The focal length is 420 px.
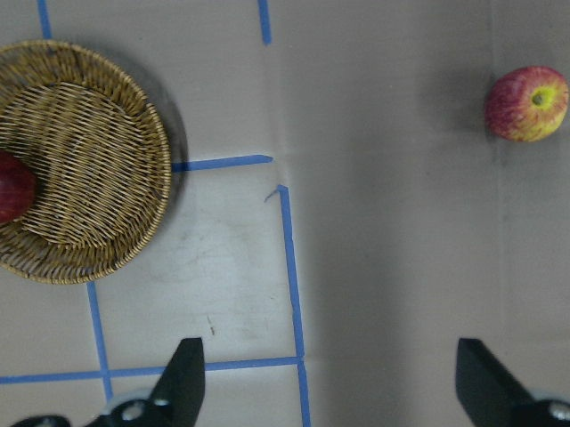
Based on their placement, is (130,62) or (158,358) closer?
(130,62)

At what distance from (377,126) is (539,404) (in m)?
0.37

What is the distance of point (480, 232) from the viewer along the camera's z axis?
46.1 cm

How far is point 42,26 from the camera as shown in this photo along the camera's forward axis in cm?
43.8

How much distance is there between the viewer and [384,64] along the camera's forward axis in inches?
17.14

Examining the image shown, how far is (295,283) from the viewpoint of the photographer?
0.47 metres

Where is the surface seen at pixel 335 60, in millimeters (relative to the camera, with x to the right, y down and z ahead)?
(45, -161, 436)

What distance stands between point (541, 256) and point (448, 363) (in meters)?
0.16

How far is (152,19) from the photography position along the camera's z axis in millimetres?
434

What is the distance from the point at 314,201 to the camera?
0.46 meters

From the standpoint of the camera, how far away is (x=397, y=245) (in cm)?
46.5

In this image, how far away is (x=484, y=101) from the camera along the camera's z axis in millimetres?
439

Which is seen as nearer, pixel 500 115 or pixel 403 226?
pixel 500 115

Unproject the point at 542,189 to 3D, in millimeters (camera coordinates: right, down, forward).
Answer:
(273, -25, 453)

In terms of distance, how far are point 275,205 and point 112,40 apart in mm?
245

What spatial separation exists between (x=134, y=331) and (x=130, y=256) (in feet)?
0.36

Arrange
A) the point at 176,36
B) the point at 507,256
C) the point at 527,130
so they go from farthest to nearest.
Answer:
the point at 507,256 → the point at 176,36 → the point at 527,130

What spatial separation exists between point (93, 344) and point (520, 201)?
1.691 feet

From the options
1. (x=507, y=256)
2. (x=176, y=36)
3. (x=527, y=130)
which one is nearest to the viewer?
(x=527, y=130)

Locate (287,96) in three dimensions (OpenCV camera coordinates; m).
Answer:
(-0.006, -0.124, 0.443)

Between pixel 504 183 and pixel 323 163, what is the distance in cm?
19.8

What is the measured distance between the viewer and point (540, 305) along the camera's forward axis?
474 mm
